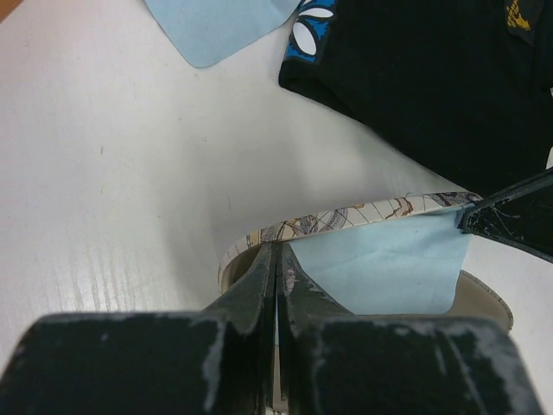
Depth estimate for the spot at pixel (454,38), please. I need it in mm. 233mm
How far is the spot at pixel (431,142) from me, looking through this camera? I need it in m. 0.221m
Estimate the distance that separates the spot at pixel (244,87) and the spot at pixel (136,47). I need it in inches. 2.5in
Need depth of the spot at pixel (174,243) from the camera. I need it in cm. 18.2cm
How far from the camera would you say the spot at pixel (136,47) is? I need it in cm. 18.8cm
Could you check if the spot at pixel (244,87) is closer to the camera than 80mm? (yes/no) No
